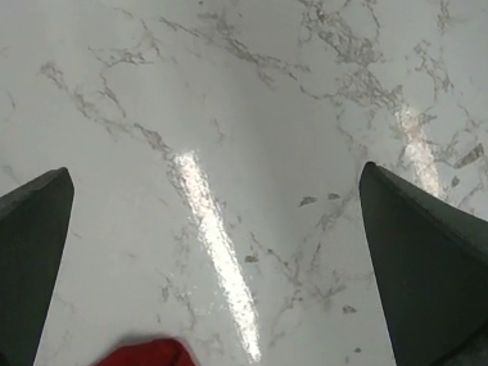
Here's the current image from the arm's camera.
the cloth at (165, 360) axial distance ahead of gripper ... 2 cm
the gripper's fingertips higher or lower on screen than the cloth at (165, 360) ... higher
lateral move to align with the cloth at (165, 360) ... 4 cm left
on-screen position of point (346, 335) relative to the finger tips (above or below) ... below
